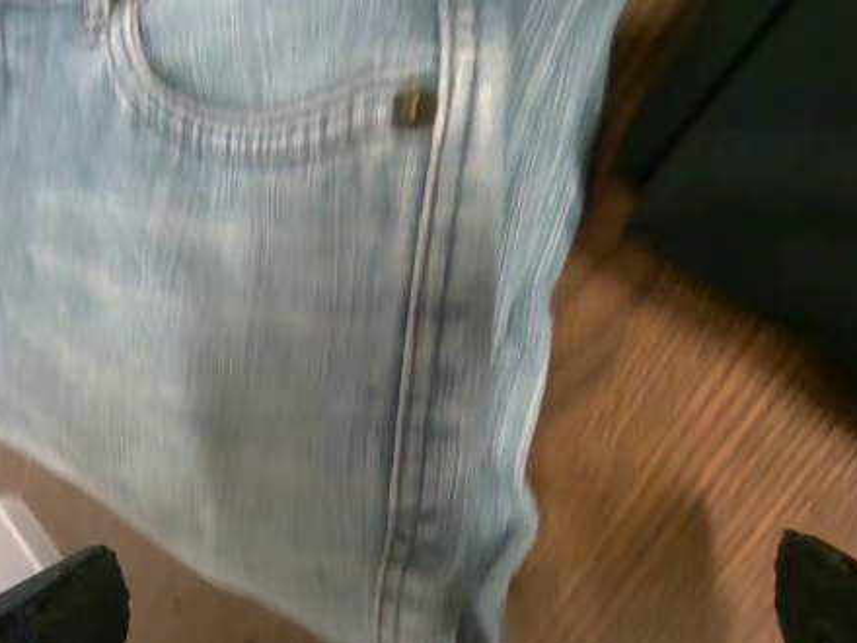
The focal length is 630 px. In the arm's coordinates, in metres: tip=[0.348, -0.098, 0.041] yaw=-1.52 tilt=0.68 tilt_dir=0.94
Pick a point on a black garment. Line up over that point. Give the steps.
Black garment: at (840, 158)
Spot straight below the gripper: (529, 516)
Error right in the picture ≈ 0.052 m
Error up in the picture ≈ 0.060 m
Picture right, in the arm's axes = (cos(yaw), sin(yaw)) = (cos(-1.52), sin(-1.52)) = (0.051, -0.999)
Picture up, in the arm's axes = (-sin(yaw), cos(yaw)) = (0.999, 0.051)
Move = error right * picture right + error up * picture up = 0.052 * (0.051, -0.999) + 0.060 * (0.999, 0.051) = (0.063, -0.049) m
Target = tip + move = (0.348, -0.098) + (0.063, -0.049) = (0.411, -0.147) m
Length of the move = sqrt(0.063^2 + (-0.049)^2) = 0.080 m
Lined up to begin with (within 0.02 m)? 0.080 >= 0.02, so no
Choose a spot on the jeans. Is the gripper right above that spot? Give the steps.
Jeans: at (224, 201)
Spot straight below the gripper: (529, 516)
Error right in the picture ≈ -0.069 m
Error up in the picture ≈ 0.068 m
Picture right, in the arm's axes = (cos(yaw), sin(yaw)) = (cos(-1.52), sin(-1.52)) = (0.051, -0.999)
Picture up, in the arm's axes = (-sin(yaw), cos(yaw)) = (0.999, 0.051)
Move = error right * picture right + error up * picture up = -0.069 * (0.051, -0.999) + 0.068 * (0.999, 0.051) = (0.064, 0.072) m
Target = tip + move = (0.348, -0.098) + (0.064, 0.072) = (0.412, -0.026) m
Length of the move = sqrt(0.064^2 + 0.072^2) = 0.096 m
Lined up (within 0.02 m)? 0.096 >= 0.02, so no
